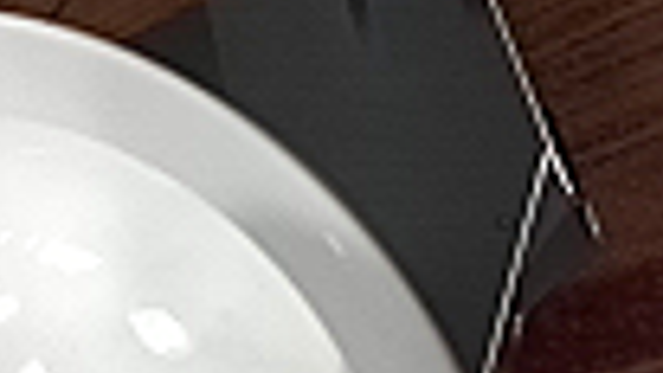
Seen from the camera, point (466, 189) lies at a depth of 41.4 centimetres.
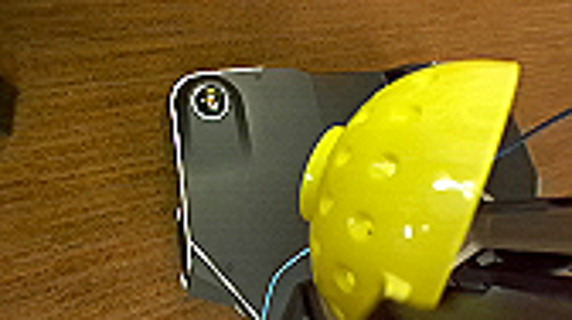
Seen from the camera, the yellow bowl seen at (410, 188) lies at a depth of 11.0 centimetres.
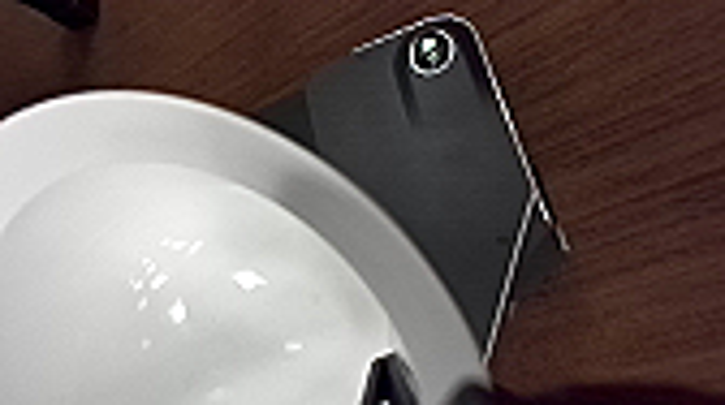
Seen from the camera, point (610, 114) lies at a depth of 59.4 centimetres.
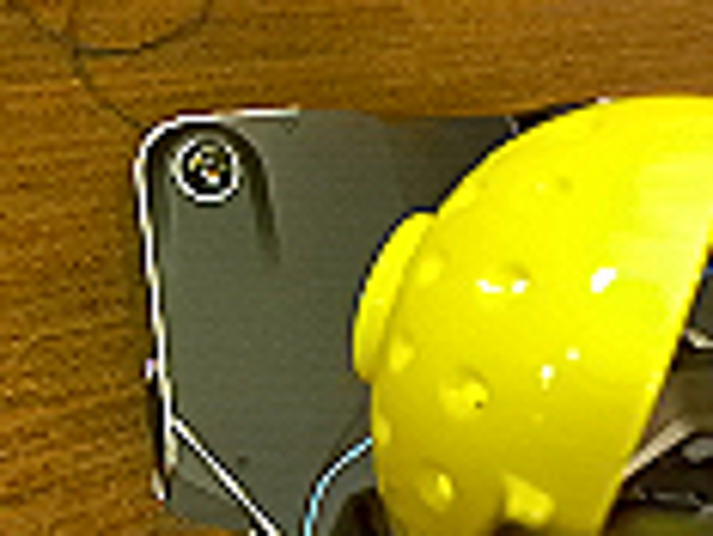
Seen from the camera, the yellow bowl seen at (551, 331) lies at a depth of 7.4 centimetres.
